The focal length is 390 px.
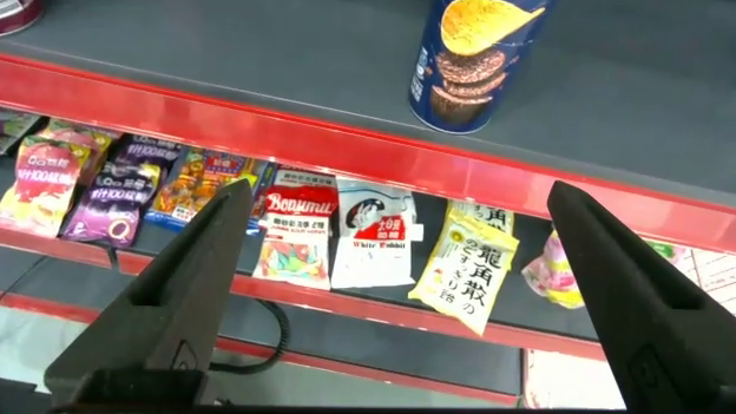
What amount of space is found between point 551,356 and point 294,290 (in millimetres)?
738

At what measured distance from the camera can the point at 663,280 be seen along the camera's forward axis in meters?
0.085

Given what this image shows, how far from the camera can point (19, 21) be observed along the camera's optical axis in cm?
28.9

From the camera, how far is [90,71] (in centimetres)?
28.7

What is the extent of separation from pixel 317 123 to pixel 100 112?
0.166 metres

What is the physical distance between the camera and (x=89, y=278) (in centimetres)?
98.6

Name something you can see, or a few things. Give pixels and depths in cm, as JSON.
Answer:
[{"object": "blue can", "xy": [472, 53], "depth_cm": 22.0}]

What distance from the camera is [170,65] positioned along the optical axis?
291mm

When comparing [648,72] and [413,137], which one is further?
[648,72]

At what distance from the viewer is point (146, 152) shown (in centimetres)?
71.5

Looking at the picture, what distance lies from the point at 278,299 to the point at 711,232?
0.566m

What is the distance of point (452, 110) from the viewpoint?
0.259m

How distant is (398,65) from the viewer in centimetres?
31.7

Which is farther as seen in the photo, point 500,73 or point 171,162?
point 171,162

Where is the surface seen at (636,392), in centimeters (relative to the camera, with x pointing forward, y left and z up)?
(8.3, -5.7, -4.0)

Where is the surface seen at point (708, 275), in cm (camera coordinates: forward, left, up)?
(58.2, -50.9, -10.2)

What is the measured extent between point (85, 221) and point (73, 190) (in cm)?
6.1

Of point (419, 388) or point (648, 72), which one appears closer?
point (648, 72)
